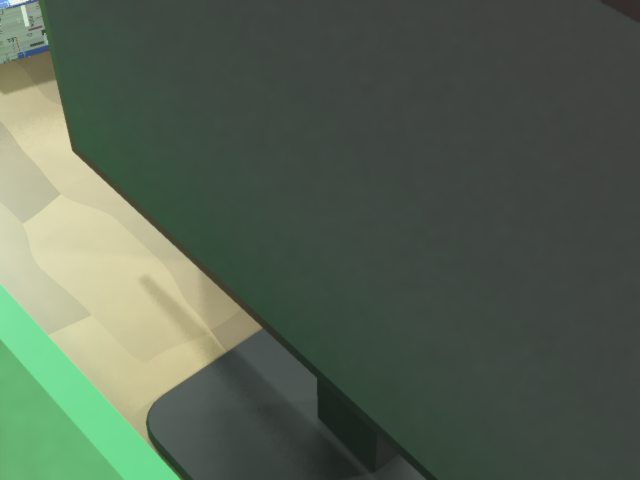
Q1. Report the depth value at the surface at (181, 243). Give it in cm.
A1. 75

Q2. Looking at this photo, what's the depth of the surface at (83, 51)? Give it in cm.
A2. 72

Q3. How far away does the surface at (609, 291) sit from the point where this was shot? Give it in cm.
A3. 43

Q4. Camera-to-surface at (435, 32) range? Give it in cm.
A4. 43

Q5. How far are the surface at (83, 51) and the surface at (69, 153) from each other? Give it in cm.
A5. 23

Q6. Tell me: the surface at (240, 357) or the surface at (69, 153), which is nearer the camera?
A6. surface at (240, 357)

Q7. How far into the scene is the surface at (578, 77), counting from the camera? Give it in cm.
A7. 39

